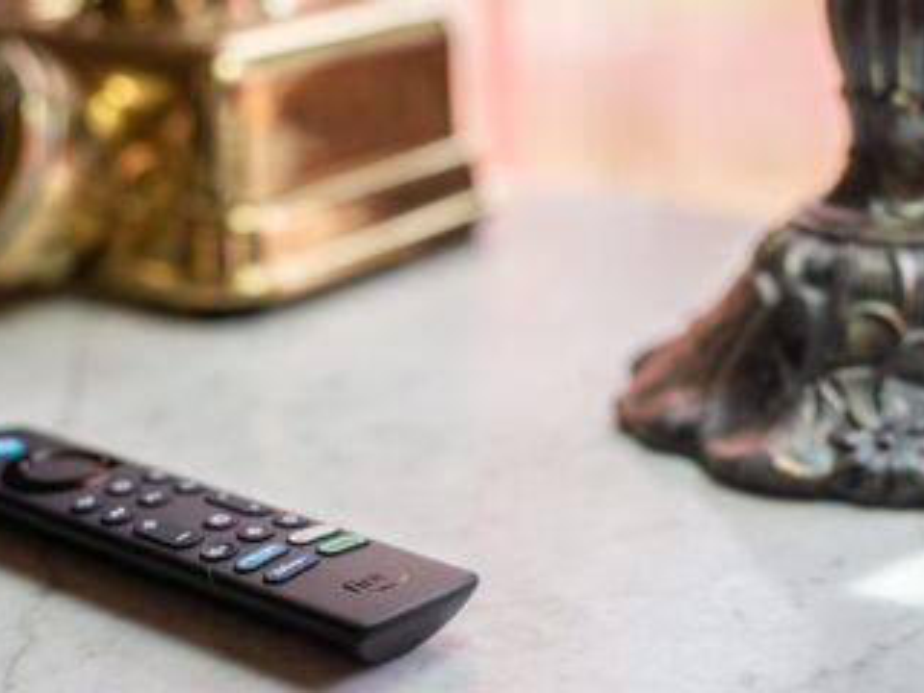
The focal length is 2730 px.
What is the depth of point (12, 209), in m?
0.800
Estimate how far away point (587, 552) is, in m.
0.628
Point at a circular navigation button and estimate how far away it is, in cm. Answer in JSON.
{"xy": [56, 472], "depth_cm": 64.7}
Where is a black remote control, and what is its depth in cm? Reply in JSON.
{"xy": [206, 541], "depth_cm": 60.7}
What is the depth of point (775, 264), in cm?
66.7
